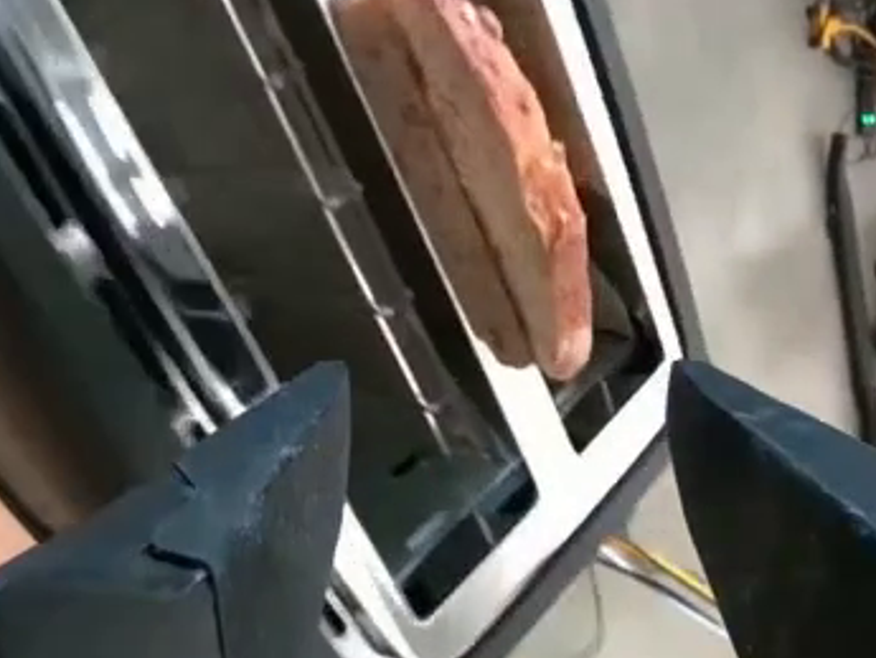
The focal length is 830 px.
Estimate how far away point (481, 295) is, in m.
0.155
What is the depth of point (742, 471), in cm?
8.5
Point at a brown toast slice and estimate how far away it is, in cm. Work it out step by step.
Location: (468, 168)
Edge pixels: (415, 203), (553, 138)
Apparent size = sqrt((553 - 415)^2 + (203 - 138)^2) = 153 px
Real size: about 2.6 cm
Distance = focal length * real size / apparent size = 830 * 2.6 / 153 = 14.1 cm
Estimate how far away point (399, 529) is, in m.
0.151
